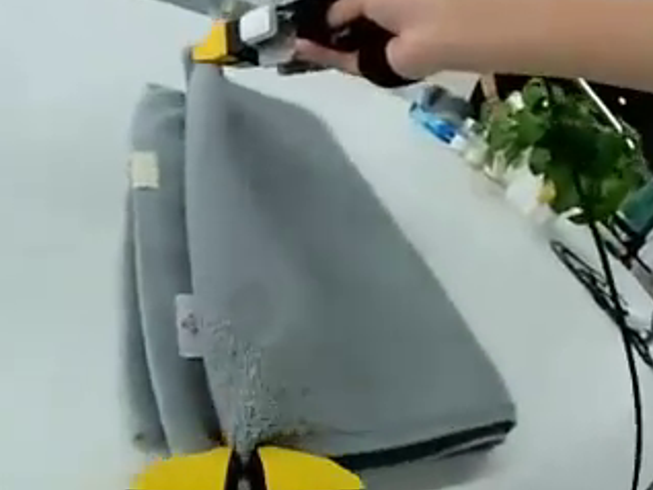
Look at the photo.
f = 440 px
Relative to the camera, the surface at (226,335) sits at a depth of 14 centimetres.
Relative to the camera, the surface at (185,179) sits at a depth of 24 centimetres.
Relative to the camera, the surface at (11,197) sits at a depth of 17 centimetres.
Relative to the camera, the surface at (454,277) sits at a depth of 36 centimetres.
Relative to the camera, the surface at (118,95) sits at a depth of 32 centimetres.
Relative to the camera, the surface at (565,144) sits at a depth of 75 centimetres.
